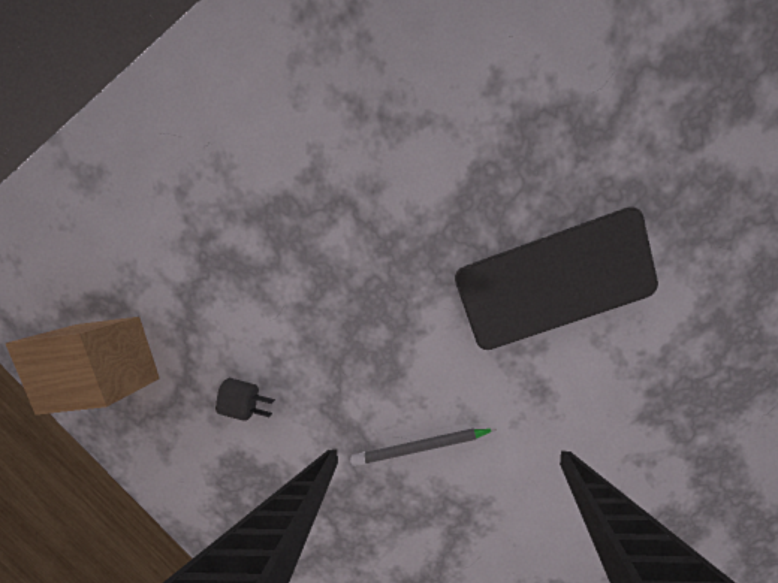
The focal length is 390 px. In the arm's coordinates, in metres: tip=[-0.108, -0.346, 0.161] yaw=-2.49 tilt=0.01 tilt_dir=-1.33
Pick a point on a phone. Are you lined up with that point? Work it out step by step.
Phone: at (558, 278)
Going straight down, the gripper lands at: (446, 324)
Offset right in the picture ≈ 0.085 m
Offset up in the picture ≈ 0.037 m
Picture right, in the arm's axes = (cos(yaw), sin(yaw)) = (cos(-2.49), sin(-2.49)) = (-0.795, -0.606)
Picture up, in the arm's axes = (-sin(yaw), cos(yaw)) = (0.606, -0.795)
Move = offset right * picture right + offset up * picture up = 0.085 * (-0.795, -0.606) + 0.037 * (0.606, -0.795) = (-0.045, -0.081) m
New position = tip + move = (-0.108, -0.346) + (-0.045, -0.081) = (-0.153, -0.427) m
Distance to move = sqrt((-0.045)^2 + (-0.081)^2) = 0.093 m
Lined up (within 0.02 m)? 0.093 >= 0.02, so no
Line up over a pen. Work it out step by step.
Pen: at (419, 446)
Going straight down, the gripper lands at: (446, 324)
Offset right in the picture ≈ -0.023 m
Offset up in the picture ≈ -0.104 m
Picture right, in the arm's axes = (cos(yaw), sin(yaw)) = (cos(-2.49), sin(-2.49)) = (-0.795, -0.606)
Picture up, in the arm's axes = (-sin(yaw), cos(yaw)) = (0.606, -0.795)
Move = offset right * picture right + offset up * picture up = -0.023 * (-0.795, -0.606) + (-0.104) * (0.606, -0.795) = (-0.045, 0.097) m
New position = tip + move = (-0.108, -0.346) + (-0.045, 0.097) = (-0.153, -0.249) m
Distance to move = sqrt((-0.045)^2 + 0.097^2) = 0.107 m
Already lined up (within 0.02 m)? 0.107 >= 0.02, so no
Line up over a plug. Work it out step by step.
Plug: at (240, 399)
Going straight down, the gripper lands at: (446, 324)
Offset right in the picture ≈ -0.166 m
Offset up in the picture ≈ -0.056 m
Picture right, in the arm's axes = (cos(yaw), sin(yaw)) = (cos(-2.49), sin(-2.49)) = (-0.795, -0.606)
Picture up, in the arm's axes = (-sin(yaw), cos(yaw)) = (0.606, -0.795)
Move = offset right * picture right + offset up * picture up = -0.166 * (-0.795, -0.606) + (-0.056) * (0.606, -0.795) = (0.098, 0.145) m
New position = tip + move = (-0.108, -0.346) + (0.098, 0.145) = (-0.010, -0.201) m
Distance to move = sqrt(0.098^2 + 0.145^2) = 0.175 m
Already lined up (within 0.02 m)? 0.175 >= 0.02, so no
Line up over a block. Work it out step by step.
Block: at (84, 365)
Going straight down, the gripper lands at: (446, 324)
Offset right in the picture ≈ -0.253 m
Offset up in the picture ≈ -0.013 m
Picture right, in the arm's axes = (cos(yaw), sin(yaw)) = (cos(-2.49), sin(-2.49)) = (-0.795, -0.606)
Picture up, in the arm's axes = (-sin(yaw), cos(yaw)) = (0.606, -0.795)
Move = offset right * picture right + offset up * picture up = -0.253 * (-0.795, -0.606) + (-0.013) * (0.606, -0.795) = (0.193, 0.164) m
New position = tip + move = (-0.108, -0.346) + (0.193, 0.164) = (0.085, -0.182) m
Distance to move = sqrt(0.193^2 + 0.164^2) = 0.253 m
Already lined up (within 0.02 m)? 0.253 >= 0.02, so no
